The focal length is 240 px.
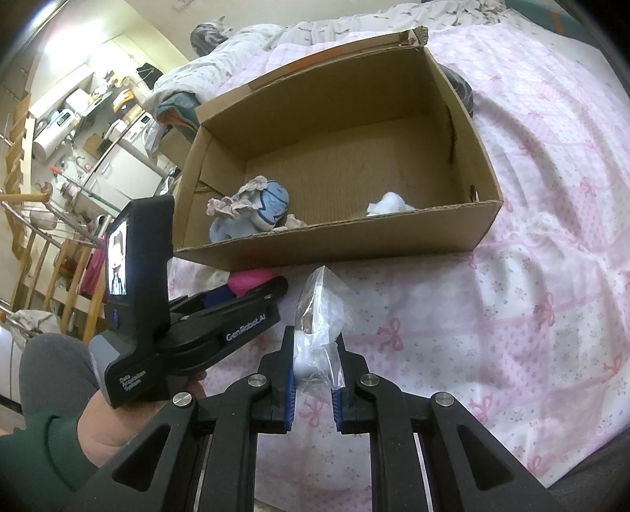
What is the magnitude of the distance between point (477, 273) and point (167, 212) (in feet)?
0.70

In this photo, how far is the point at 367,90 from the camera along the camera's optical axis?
203 millimetres

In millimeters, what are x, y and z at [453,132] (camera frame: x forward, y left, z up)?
(159, -122, 123)

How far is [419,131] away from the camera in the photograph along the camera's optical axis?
0.23m

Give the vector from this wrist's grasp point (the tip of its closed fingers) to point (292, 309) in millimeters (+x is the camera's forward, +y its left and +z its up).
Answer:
(95, 21, 3)

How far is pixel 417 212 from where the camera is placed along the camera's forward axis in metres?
0.12

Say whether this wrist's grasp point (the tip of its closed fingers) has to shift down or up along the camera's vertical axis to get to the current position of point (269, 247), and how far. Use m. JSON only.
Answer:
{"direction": "up", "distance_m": 0.057}

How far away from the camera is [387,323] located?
17.8 centimetres

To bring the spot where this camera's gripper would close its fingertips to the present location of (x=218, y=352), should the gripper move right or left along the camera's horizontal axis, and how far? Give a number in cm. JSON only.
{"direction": "left", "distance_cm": 5.2}

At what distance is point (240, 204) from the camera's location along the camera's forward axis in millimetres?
220

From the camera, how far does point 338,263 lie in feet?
0.72

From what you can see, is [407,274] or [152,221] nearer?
[152,221]

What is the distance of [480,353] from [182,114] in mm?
692

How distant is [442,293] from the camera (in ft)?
0.54

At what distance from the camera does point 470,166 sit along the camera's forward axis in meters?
0.14

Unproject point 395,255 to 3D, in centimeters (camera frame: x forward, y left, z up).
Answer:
(19.3, -6.8, 1.5)

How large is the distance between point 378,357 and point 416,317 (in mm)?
42

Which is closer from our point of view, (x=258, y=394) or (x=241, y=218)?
(x=258, y=394)

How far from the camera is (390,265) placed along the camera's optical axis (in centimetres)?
19.5

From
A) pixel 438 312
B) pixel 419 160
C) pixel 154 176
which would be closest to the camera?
pixel 438 312

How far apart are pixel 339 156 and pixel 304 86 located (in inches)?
3.75

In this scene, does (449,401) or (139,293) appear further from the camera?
(139,293)

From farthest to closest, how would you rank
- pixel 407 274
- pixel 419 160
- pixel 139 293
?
pixel 419 160 → pixel 407 274 → pixel 139 293

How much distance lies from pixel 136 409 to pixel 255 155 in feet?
1.12

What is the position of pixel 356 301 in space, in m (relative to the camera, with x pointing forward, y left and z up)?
(0.197, -0.036, -0.024)

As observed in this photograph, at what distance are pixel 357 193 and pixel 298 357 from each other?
0.20 metres

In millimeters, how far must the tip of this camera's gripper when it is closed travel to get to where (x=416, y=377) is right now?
86
